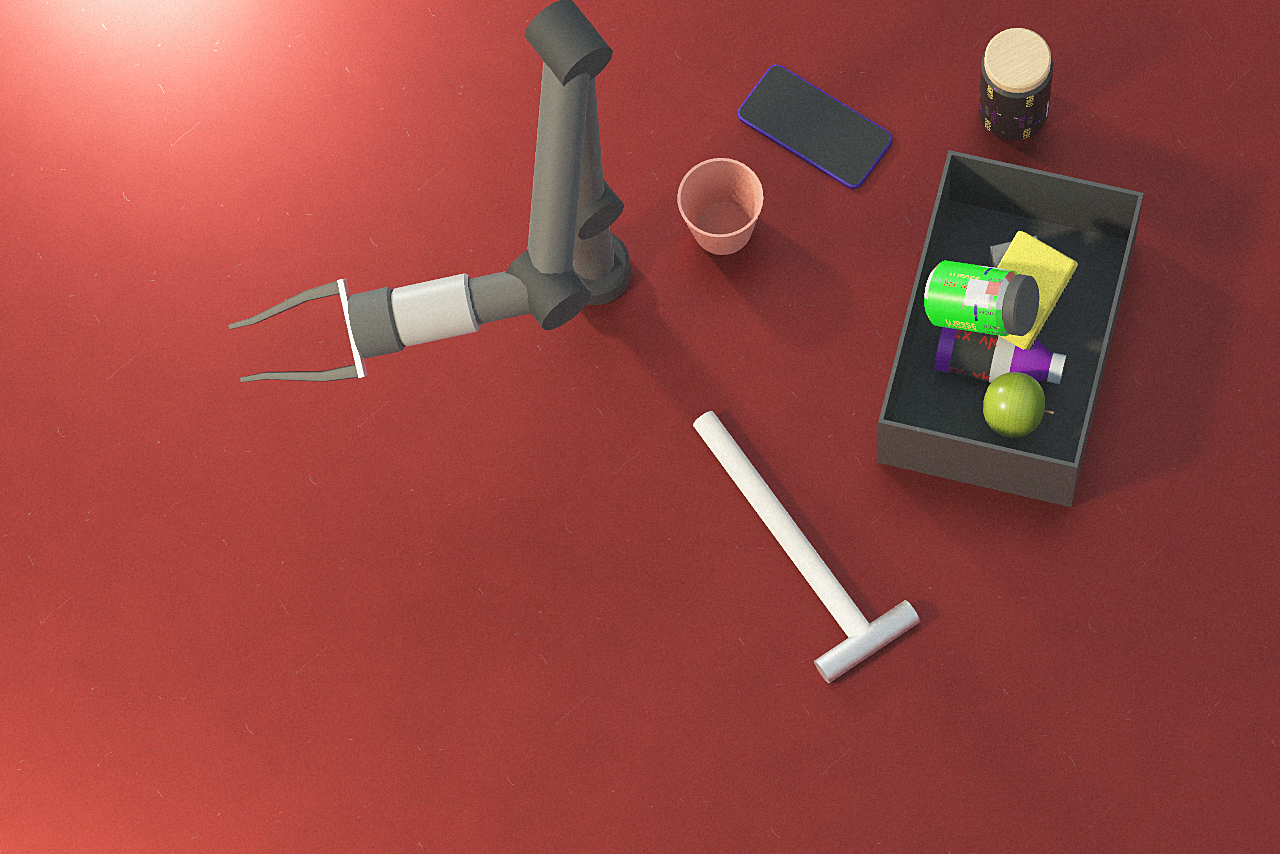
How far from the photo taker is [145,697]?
161.78 inches

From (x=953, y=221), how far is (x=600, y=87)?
0.399 metres

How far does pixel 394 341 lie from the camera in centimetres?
379.3

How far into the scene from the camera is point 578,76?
372.3 cm

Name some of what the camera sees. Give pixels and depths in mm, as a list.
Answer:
- hammer [808,561]: 4096 mm
- bottle [994,357]: 4126 mm

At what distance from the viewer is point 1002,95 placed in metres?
4.166

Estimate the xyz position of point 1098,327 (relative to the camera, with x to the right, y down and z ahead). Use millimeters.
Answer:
(468, -101, 4189)

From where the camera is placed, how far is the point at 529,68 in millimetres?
4323

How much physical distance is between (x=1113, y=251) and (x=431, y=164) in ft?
2.342

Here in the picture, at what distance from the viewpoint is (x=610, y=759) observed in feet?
13.332

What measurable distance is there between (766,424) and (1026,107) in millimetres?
418

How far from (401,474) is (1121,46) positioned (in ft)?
2.880

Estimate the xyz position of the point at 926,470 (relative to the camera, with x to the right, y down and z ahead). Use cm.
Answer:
(28.9, 4.4, 413.9)

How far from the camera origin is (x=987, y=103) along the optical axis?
4212 millimetres

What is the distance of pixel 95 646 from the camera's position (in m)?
4.130
